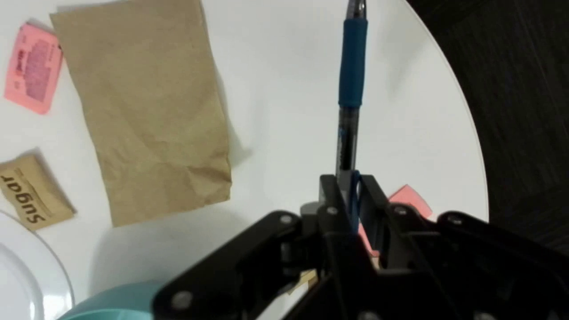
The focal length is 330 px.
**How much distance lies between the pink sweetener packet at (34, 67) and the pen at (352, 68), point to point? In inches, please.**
9 in.

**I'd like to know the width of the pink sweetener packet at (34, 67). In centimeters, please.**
4 cm.

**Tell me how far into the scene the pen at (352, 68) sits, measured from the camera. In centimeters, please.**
16 cm.

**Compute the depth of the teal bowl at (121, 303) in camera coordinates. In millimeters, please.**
231 mm.

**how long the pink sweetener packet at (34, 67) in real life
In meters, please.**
0.06 m.

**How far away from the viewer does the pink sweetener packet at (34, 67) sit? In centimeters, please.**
24 cm.

